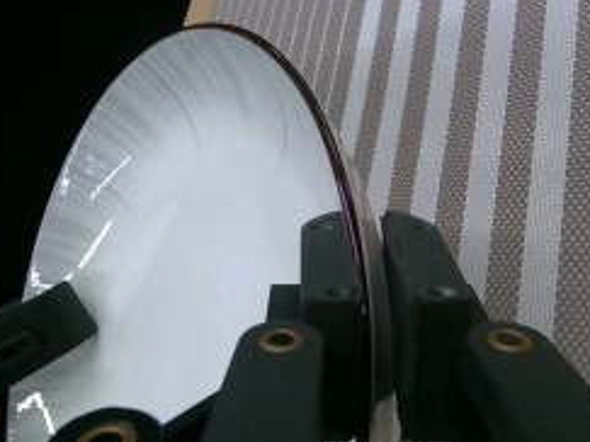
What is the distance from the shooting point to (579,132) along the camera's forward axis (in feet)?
0.534

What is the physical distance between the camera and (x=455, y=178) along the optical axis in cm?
19.0

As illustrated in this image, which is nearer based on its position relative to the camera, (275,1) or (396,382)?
(396,382)

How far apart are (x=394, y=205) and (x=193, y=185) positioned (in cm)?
7.7

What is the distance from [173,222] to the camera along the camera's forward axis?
0.192 meters

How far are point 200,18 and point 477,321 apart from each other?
365mm

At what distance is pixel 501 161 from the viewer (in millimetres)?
179

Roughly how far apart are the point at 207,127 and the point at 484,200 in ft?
0.319

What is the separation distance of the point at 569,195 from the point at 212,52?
11.6cm

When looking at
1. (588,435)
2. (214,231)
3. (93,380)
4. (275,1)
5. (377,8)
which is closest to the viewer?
(588,435)

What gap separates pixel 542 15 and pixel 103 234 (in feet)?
0.600

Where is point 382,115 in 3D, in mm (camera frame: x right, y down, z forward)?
(38, -46, 227)

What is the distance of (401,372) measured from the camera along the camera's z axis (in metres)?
0.078

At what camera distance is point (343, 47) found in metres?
0.261

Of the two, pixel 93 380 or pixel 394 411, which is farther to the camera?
pixel 93 380

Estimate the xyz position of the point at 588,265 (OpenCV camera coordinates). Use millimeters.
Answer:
(85, 13, 148)

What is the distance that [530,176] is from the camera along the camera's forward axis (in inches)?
6.68

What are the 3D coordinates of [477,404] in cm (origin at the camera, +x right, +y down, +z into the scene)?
(2.3, 2.3, 6.5)

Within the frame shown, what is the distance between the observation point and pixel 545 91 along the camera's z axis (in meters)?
0.175

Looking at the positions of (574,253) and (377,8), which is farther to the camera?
(377,8)

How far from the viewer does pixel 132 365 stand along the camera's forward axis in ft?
0.648

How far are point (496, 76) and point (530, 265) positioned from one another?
0.244 ft

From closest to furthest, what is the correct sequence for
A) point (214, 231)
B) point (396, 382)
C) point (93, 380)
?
point (396, 382)
point (214, 231)
point (93, 380)
